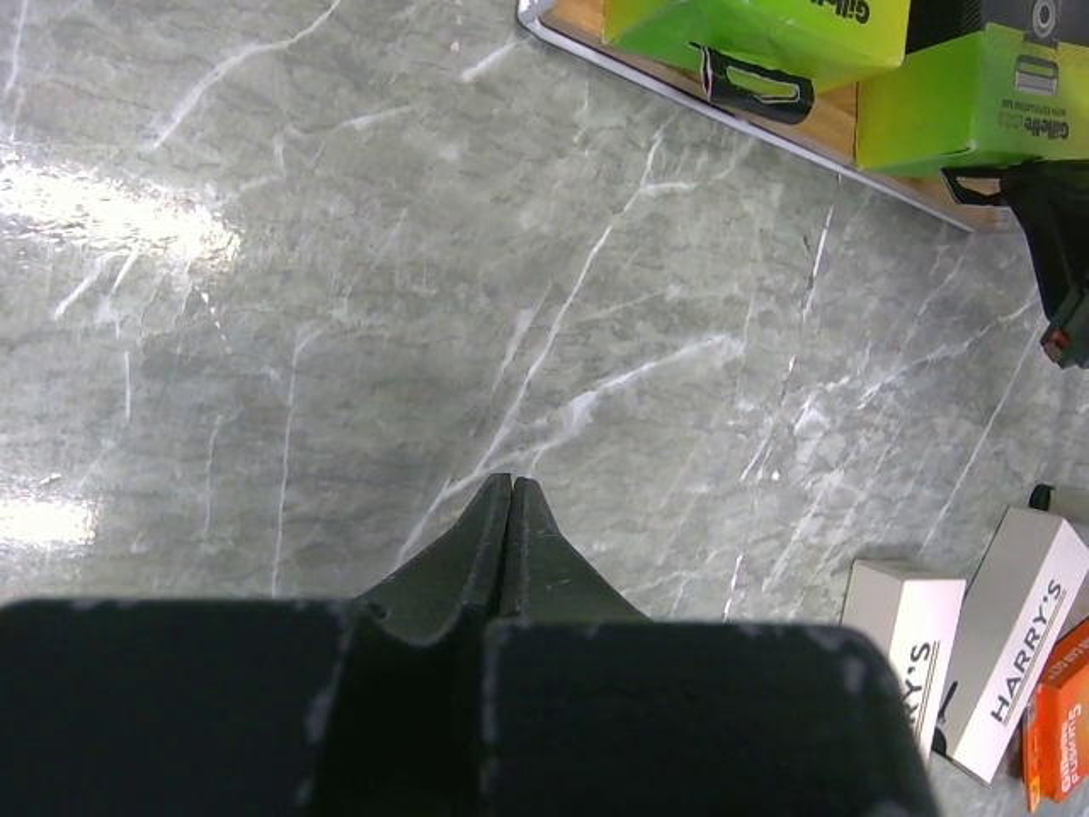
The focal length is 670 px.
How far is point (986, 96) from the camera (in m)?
0.265
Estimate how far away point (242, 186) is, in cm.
20.6
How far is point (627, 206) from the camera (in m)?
0.272
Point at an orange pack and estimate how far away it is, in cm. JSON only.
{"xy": [1057, 727], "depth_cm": 46.6}
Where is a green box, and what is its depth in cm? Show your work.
Pixel: (829, 43)
Edge pixels: (611, 45), (904, 45)
Apparent size = 904 − 611 = 293 px
Physical size ≈ 10.6 cm
Distance from the camera = focal length × physical size / apparent size = 670 × 10.6 / 293 = 24.2 cm
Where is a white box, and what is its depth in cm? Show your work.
Pixel: (1033, 565)
Edge pixels: (946, 757), (1057, 517)
Apparent size = √((1057 − 946)² + (757 − 517)²) = 264 px
Physical size ≈ 16.4 cm
Distance from the camera = focal length × physical size / apparent size = 670 × 16.4 / 264 = 41.6 cm
